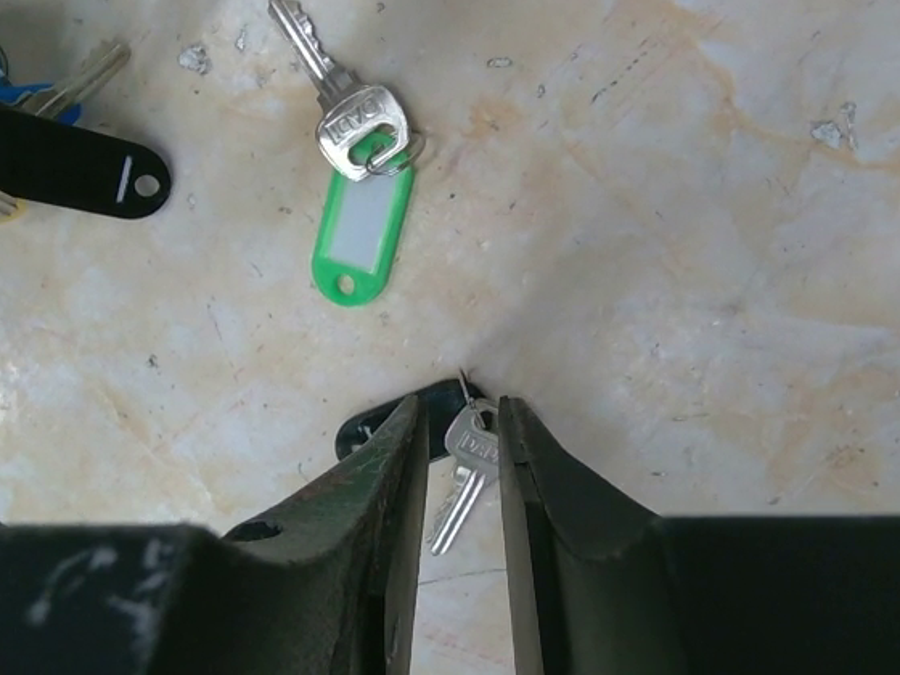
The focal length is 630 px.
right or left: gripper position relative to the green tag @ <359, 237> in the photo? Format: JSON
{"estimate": "right"}
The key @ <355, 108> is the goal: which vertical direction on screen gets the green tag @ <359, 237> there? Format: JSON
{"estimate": "up"}
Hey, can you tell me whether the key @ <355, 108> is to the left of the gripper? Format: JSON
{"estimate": true}
